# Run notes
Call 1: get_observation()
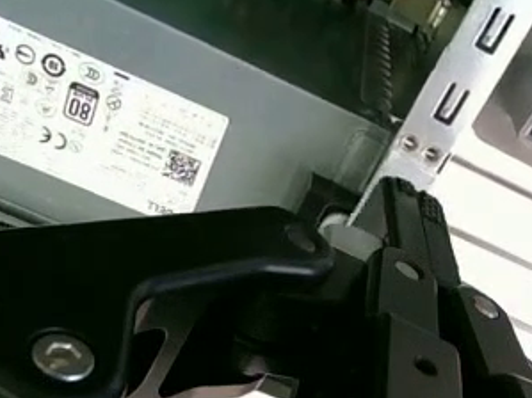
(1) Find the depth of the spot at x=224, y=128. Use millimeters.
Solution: About 217 mm from the camera.
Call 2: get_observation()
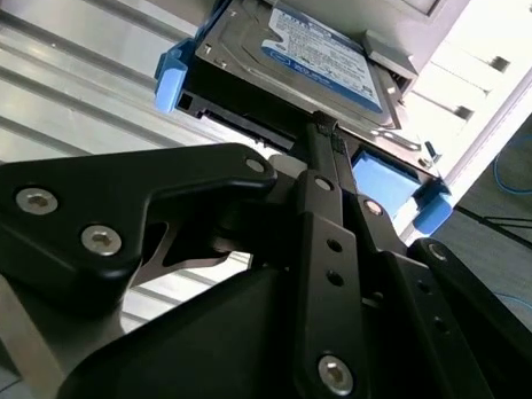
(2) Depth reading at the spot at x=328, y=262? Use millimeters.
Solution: Depth: 88 mm.
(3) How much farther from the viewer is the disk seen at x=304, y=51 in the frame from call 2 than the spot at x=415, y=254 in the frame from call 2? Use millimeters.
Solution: Estimated 91 mm.
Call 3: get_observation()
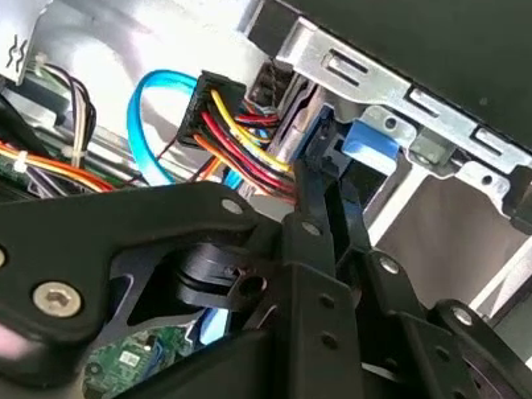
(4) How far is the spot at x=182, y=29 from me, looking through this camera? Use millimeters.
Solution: Its depth is about 300 mm.
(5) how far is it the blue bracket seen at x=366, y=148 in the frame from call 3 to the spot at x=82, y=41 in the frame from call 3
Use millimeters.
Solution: 218 mm
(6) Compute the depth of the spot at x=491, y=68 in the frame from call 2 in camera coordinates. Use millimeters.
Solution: 296 mm.
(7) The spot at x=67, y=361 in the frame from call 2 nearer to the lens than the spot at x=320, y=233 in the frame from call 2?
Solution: yes
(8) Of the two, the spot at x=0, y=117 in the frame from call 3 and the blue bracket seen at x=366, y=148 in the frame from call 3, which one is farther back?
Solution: The spot at x=0, y=117 in the frame from call 3 is the farther one.
